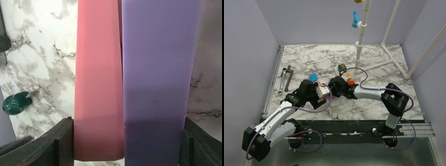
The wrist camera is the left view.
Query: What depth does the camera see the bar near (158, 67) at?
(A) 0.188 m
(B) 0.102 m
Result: (B)
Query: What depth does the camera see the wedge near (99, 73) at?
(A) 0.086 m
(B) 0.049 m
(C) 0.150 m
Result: (C)
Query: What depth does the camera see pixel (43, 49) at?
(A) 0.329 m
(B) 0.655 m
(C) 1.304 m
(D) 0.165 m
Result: (A)
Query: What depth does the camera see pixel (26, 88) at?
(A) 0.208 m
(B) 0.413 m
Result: (B)
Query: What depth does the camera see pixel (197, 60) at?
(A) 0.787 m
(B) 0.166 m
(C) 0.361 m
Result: (B)
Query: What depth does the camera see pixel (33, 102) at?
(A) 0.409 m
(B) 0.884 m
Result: (A)
